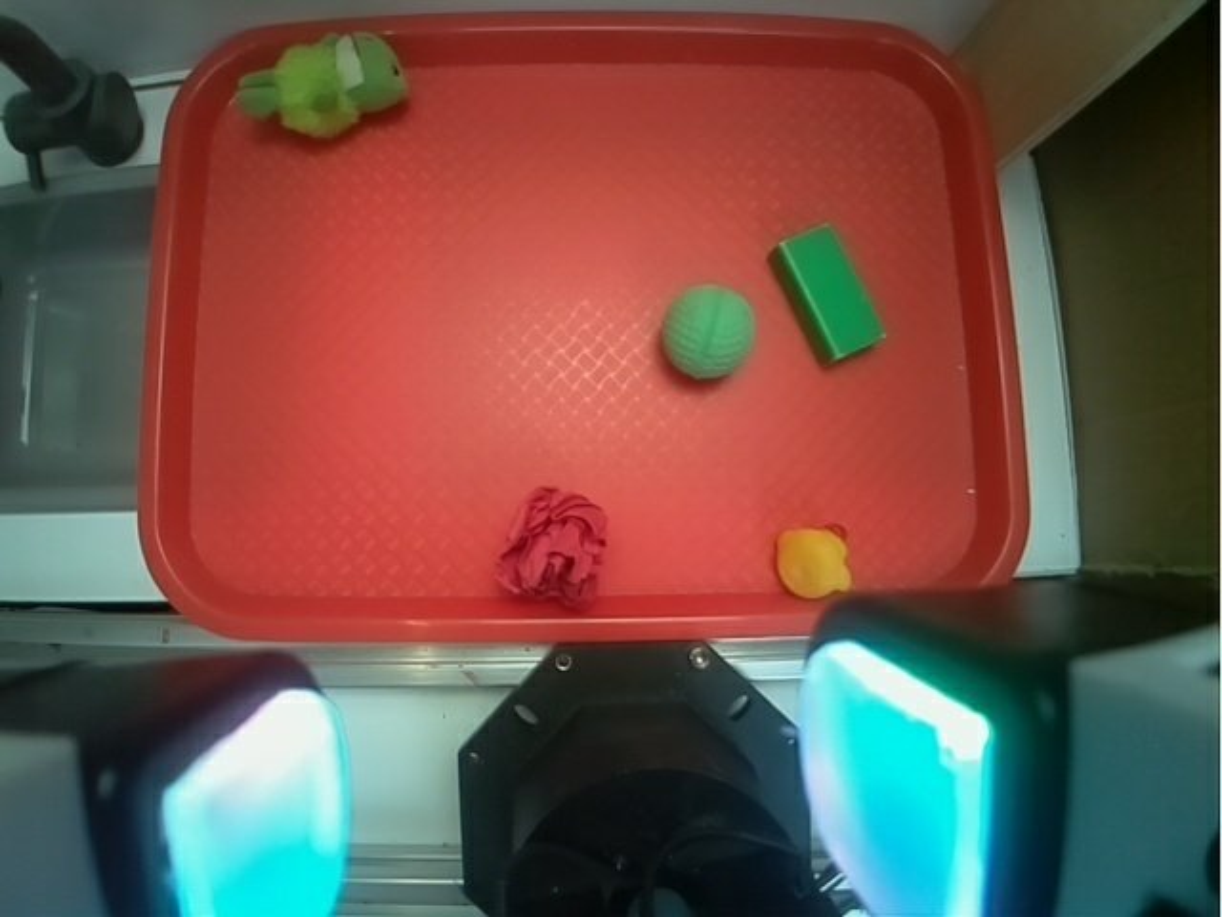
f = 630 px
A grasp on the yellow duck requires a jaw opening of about 34 mm.
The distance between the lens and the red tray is 317 mm.
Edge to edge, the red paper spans 42 mm.
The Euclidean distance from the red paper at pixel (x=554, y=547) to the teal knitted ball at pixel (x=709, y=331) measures 118 mm.
